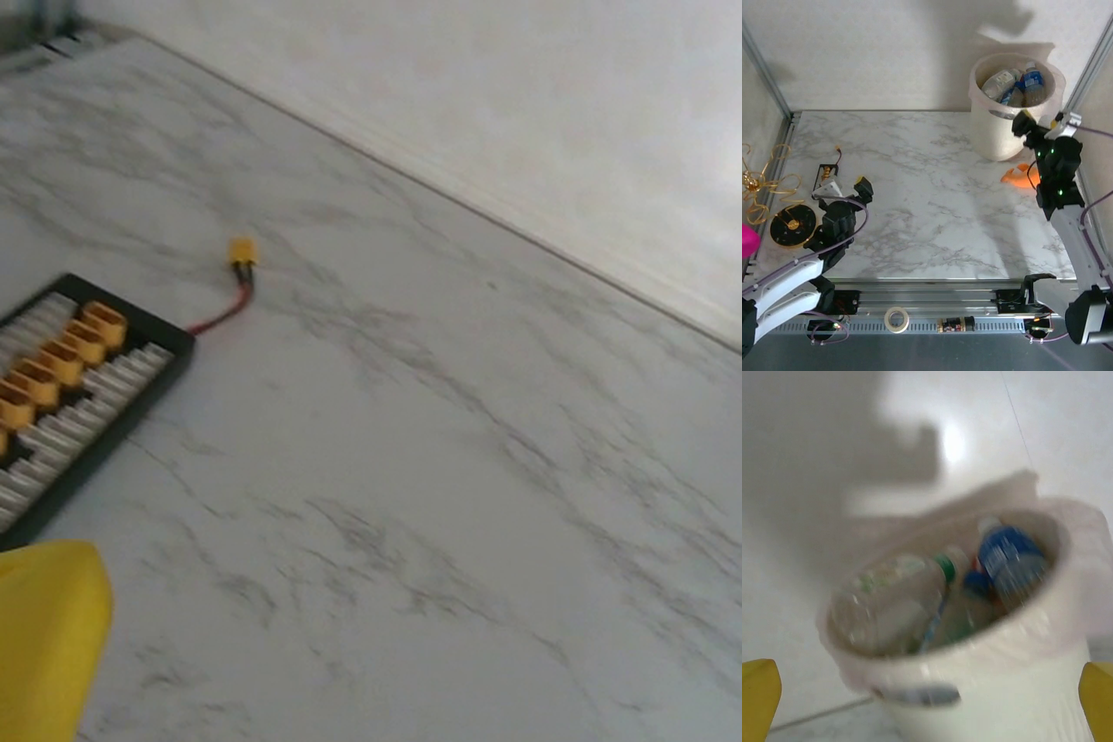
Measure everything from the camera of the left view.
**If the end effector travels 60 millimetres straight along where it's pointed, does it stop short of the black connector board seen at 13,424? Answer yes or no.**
yes

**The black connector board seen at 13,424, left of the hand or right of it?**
left

